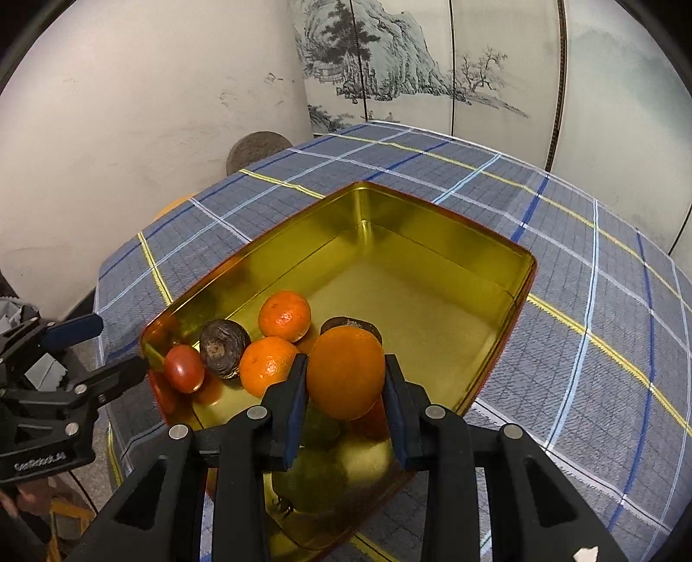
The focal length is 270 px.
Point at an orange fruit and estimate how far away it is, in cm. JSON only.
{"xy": [344, 377], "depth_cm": 9.6}
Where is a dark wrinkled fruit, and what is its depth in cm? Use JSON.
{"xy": [224, 340], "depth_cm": 16.2}
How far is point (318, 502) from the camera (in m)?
0.10
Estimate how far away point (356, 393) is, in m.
0.10
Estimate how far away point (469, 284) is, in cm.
20.2
